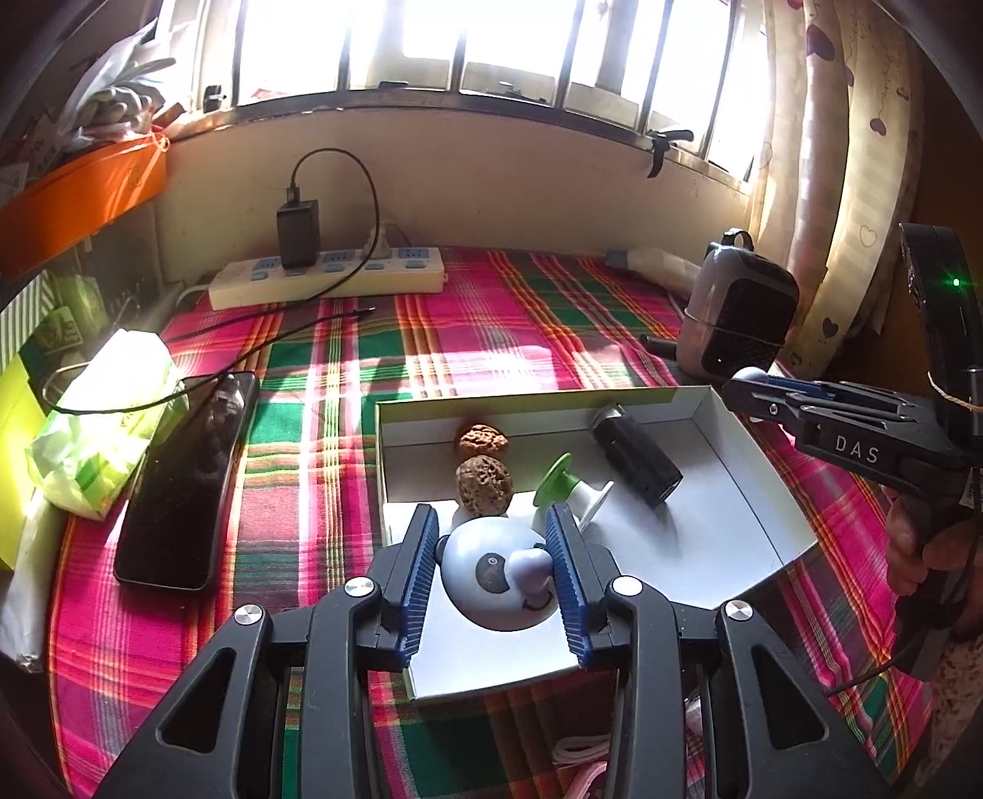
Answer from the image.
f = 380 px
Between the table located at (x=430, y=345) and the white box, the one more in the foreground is the white box.
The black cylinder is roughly 30 mm across.
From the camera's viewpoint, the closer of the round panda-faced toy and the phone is the round panda-faced toy.
